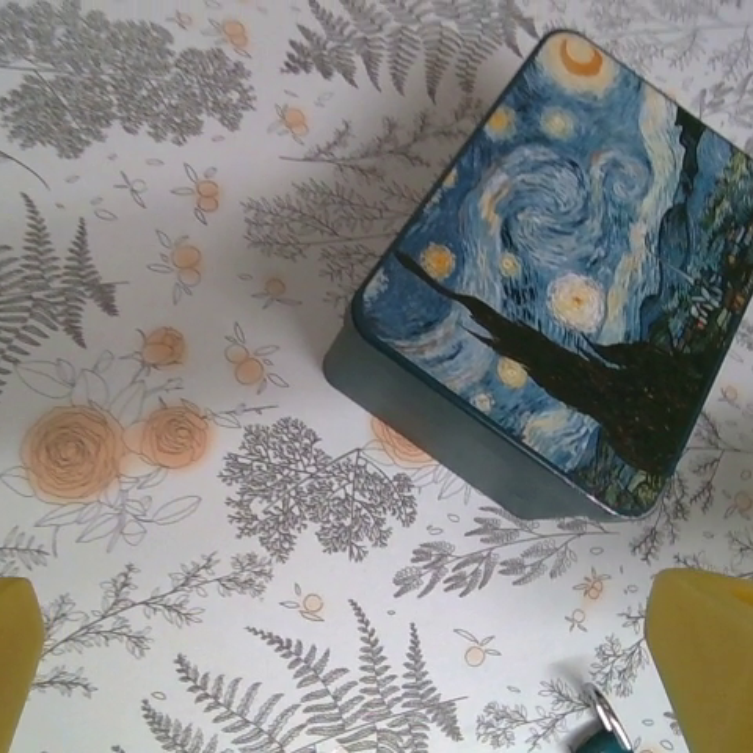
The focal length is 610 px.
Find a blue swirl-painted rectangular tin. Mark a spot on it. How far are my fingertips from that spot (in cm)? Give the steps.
Where the fingertips would meet: pixel (343, 601), depth ≈ 9.4 cm
Blue swirl-painted rectangular tin: pixel (540, 330), depth ≈ 21.8 cm
Forward = object depth - fingertip depth = 21.8 - 9.4 = 12.4 cm
Right of the fingertips ≈ 7.3 cm
Down from the fingertips ≈ -5.1 cm
Straight-line distance = √(forward² + right² + down²) = √(12.4² + 7.3² + (-5.1)²) = 15.3 cm
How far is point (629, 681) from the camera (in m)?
0.268
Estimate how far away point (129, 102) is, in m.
0.296
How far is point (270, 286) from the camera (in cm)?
28.5
